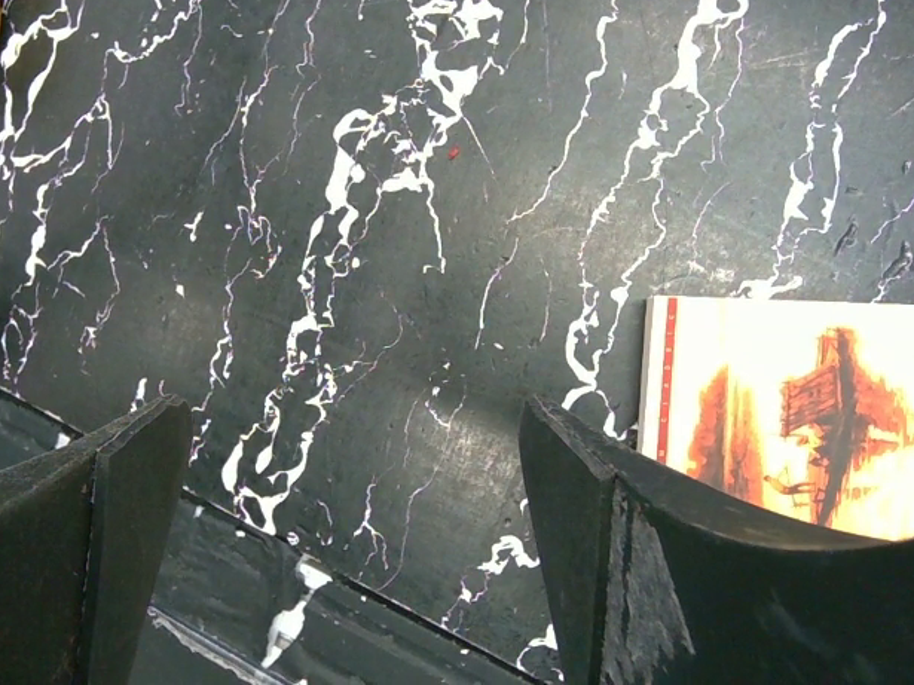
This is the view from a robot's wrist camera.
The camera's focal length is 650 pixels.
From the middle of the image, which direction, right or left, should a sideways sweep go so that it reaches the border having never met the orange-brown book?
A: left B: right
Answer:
A
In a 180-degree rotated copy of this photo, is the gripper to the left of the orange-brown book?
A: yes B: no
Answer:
B
